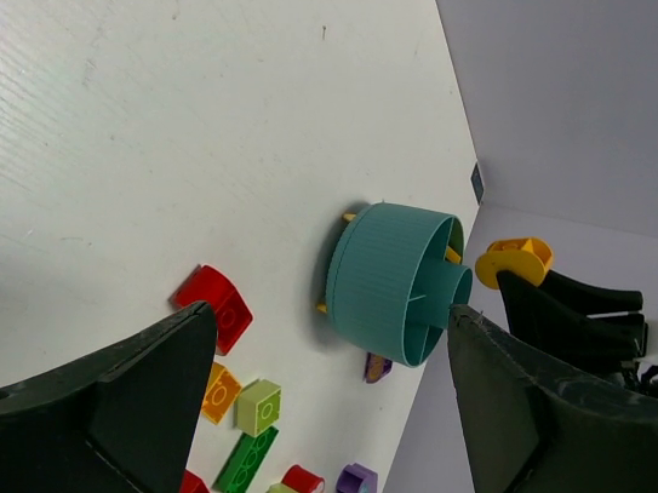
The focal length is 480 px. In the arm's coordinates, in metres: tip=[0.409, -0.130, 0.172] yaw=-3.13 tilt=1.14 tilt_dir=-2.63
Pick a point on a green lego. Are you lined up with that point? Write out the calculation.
Green lego: at (250, 452)
Where the gripper would land if lowered straight down: (38, 229)
Gap right in the image ≈ 0.109 m
Gap up in the image ≈ -0.235 m
Image right, in the arm's axes = (cos(yaw), sin(yaw)) = (cos(-3.13), sin(-3.13)) = (-1.000, -0.012)
Image up, in the arm's axes = (-sin(yaw), cos(yaw)) = (0.012, -1.000)
Move = gap right × image right + gap up × image up = 0.109 × (-1.000, -0.012) + (-0.235) × (0.012, -1.000) = (-0.112, 0.234) m
New position = tip + move = (0.409, -0.130) + (-0.112, 0.234) = (0.297, 0.104) m
Length of the move = √((-0.112)² + 0.234²) = 0.259 m
Lined up (within 0.02 m)? 0.259 ≥ 0.02, so no
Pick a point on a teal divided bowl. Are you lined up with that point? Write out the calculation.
Teal divided bowl: at (393, 285)
Where the gripper would land if lowered straight down: (38, 229)
Gap right in the image ≈ 0.213 m
Gap up in the image ≈ -0.105 m
Image right, in the arm's axes = (cos(yaw), sin(yaw)) = (cos(-3.13), sin(-3.13)) = (-1.000, -0.012)
Image up, in the arm's axes = (-sin(yaw), cos(yaw)) = (0.012, -1.000)
Move = gap right × image right + gap up × image up = 0.213 × (-1.000, -0.012) + (-0.105) × (0.012, -1.000) = (-0.214, 0.102) m
New position = tip + move = (0.409, -0.130) + (-0.214, 0.102) = (0.195, -0.028) m
Length of the move = √((-0.214)² + 0.102²) = 0.237 m
Lined up (within 0.02 m)? 0.237 ≥ 0.02, so no
